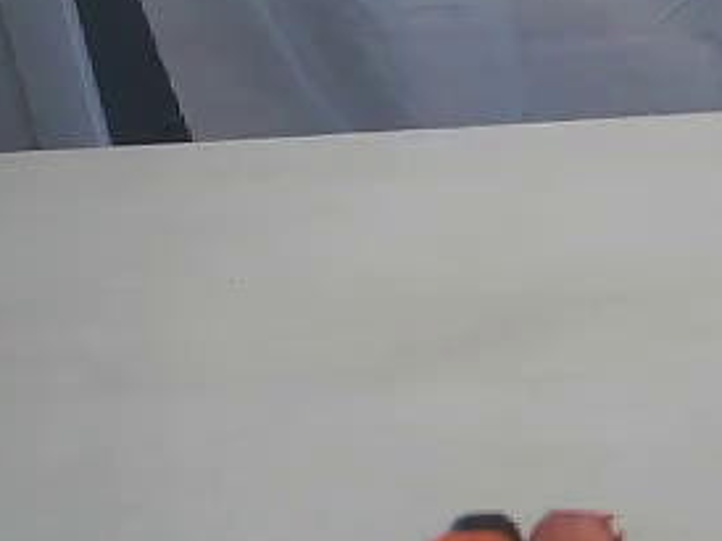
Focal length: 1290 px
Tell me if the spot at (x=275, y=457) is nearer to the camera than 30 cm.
nope
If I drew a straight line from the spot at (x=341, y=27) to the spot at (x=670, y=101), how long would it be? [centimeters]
Roughly 22.2 cm.
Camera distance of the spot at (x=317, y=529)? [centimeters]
43.0 cm or so.
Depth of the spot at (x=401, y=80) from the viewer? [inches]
33.9 in.
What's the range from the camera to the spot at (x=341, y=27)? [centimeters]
The spot at (x=341, y=27) sits about 85.3 cm away.
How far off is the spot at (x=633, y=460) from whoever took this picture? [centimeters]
43.6 cm from the camera.
